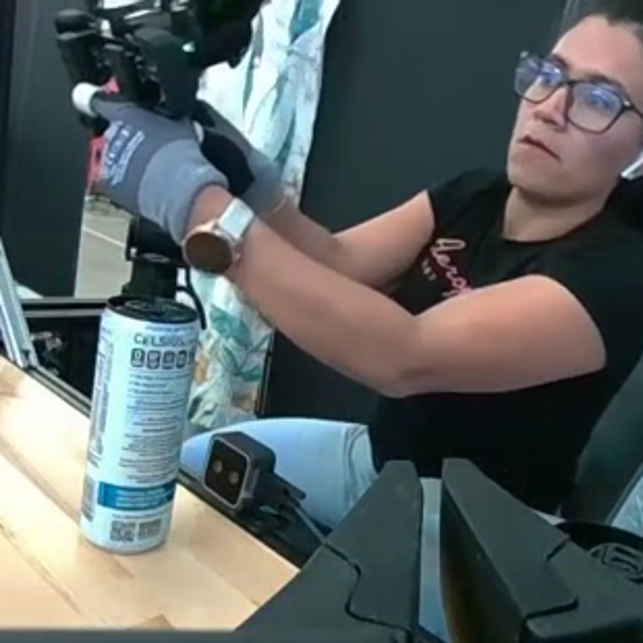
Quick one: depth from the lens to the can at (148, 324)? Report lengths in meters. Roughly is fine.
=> 0.39 m.
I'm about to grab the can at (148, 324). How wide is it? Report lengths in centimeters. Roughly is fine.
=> 5 cm.
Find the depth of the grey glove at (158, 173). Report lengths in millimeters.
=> 417 mm.
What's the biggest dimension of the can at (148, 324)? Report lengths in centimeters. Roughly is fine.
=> 16 cm.
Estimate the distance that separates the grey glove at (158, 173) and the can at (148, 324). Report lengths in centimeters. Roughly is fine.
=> 10 cm.
